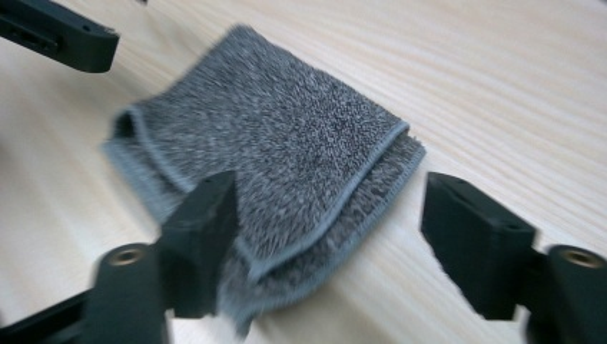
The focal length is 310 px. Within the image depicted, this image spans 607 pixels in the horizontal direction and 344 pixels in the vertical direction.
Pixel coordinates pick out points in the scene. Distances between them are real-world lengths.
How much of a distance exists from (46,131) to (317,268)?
217 millimetres

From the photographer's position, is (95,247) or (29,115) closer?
(95,247)

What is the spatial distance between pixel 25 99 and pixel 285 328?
0.860 feet

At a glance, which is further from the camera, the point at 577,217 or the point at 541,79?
the point at 541,79

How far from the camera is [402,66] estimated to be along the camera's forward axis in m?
0.23

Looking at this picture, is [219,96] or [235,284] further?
[219,96]

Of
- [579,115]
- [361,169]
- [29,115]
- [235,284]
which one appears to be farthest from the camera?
[29,115]

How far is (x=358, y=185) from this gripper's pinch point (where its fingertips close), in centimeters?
5.9

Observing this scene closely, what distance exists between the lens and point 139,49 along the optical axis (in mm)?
260

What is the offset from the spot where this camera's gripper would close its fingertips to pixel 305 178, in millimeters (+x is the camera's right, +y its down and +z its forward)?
(-7, -3, 61)

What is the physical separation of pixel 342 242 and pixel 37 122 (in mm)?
237

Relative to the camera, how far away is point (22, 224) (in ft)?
0.61

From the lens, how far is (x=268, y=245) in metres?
0.15

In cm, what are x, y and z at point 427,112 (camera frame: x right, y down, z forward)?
(8.2, -3.9, 20.4)

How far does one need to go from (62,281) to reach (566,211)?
0.27m

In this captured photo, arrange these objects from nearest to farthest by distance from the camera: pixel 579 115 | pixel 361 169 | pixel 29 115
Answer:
pixel 361 169, pixel 579 115, pixel 29 115

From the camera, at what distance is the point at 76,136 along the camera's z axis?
217 millimetres

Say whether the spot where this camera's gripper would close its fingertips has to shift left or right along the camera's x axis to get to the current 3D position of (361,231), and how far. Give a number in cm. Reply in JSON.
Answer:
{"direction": "right", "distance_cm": 2.1}

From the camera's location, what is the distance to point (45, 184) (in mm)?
198

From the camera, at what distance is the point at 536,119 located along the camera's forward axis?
195mm

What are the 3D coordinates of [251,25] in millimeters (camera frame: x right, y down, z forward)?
(-44, -125, 265)

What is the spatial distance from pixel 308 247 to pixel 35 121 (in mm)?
226

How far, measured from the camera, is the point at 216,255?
0.254ft

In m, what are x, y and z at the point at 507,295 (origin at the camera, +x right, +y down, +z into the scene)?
(0.047, 0.029, 0.071)

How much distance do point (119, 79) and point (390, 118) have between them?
0.21m

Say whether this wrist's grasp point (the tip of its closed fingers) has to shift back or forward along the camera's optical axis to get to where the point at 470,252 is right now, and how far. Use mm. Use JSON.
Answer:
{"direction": "back", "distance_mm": 36}

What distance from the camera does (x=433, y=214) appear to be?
0.09 meters
